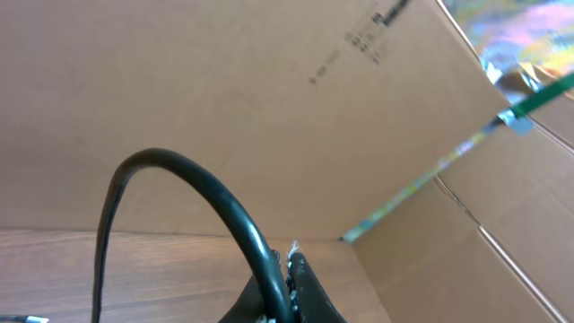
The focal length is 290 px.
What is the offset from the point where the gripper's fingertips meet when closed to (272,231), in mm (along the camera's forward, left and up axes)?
(836, 49, -187)

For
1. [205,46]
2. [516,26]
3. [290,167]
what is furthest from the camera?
[516,26]

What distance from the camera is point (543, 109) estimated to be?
0.844m

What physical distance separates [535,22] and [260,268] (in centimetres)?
122.5

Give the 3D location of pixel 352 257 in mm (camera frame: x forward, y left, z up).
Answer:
(1165, -260, -384)

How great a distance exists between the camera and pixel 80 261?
1.882 feet

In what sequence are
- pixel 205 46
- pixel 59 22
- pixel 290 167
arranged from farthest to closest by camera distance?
pixel 290 167 → pixel 205 46 → pixel 59 22

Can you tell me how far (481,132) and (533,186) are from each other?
0.725 feet

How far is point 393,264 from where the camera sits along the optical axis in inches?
42.56

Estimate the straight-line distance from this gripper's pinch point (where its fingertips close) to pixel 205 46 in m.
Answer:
0.415

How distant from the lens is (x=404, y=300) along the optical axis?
3.350 feet

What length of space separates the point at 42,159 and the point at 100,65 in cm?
20.3

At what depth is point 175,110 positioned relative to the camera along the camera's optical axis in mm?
494

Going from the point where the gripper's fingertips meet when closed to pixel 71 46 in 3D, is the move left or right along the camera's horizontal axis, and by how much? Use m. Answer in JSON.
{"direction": "left", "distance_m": 0.278}

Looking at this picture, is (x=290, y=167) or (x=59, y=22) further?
(x=290, y=167)

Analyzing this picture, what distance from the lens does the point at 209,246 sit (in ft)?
2.581

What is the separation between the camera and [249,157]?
64.5 cm

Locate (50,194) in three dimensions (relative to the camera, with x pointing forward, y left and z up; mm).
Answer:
(523, 430, -59)

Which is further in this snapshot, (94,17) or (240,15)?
(240,15)

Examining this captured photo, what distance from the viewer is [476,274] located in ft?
2.887

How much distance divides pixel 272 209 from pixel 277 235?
6.71 inches

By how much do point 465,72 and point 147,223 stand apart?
83.9cm

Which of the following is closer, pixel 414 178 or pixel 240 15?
pixel 240 15

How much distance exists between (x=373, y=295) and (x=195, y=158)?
858mm

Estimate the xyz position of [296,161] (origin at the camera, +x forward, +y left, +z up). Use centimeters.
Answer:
(72.0, -2.1, 0.0)

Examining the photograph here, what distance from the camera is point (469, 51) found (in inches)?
25.62

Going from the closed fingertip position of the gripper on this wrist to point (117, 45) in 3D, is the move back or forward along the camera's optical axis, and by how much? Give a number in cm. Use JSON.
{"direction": "forward", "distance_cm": 29.4}
